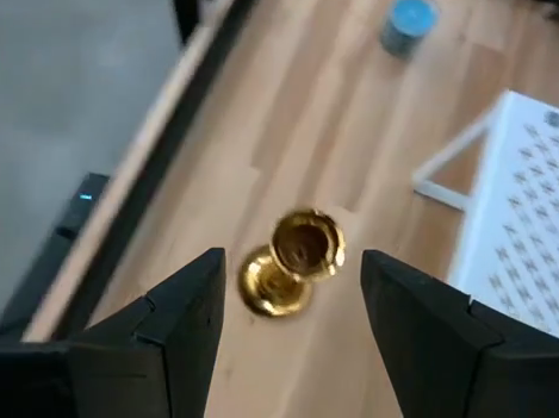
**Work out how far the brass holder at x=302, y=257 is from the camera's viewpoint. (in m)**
0.172 m.

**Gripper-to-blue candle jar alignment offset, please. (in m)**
Right by 0.141 m, then up by 0.108 m.

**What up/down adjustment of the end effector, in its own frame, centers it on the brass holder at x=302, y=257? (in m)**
Down by 0.025 m.

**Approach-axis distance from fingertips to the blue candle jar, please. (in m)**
0.341 m.

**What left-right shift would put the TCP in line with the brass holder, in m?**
Right by 0.007 m.

